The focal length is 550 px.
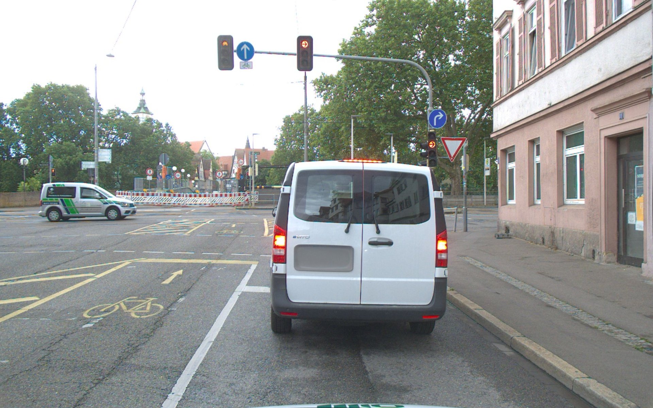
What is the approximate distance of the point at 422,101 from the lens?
4795 cm

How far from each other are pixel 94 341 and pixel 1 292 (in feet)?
13.1

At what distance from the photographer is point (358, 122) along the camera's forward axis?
137 ft

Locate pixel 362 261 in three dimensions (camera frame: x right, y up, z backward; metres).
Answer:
(0.29, -0.55, -5.18)

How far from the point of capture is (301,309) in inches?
202

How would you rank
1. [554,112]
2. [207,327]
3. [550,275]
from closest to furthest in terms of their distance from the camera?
[207,327] < [550,275] < [554,112]

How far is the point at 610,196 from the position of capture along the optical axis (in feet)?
37.2

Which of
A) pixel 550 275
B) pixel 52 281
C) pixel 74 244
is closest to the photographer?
pixel 52 281

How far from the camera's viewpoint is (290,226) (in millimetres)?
5081

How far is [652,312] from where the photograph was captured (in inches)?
297

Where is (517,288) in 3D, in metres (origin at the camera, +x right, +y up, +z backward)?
(3.25, -1.46, -9.63)

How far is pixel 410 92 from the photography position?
4634cm

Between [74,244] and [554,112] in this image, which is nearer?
[554,112]

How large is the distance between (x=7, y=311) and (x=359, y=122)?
3607 centimetres

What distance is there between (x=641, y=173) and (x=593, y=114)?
6.18ft

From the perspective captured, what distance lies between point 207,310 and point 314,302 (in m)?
3.01

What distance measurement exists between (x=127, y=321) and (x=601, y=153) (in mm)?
9610

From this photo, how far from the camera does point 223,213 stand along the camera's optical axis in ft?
125

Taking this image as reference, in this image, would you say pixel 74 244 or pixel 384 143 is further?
pixel 384 143

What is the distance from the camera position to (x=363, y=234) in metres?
5.14

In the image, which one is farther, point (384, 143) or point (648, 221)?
point (384, 143)

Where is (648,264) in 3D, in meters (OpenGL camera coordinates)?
(5.57, -1.07, -9.65)

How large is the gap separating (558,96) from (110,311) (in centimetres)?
1111
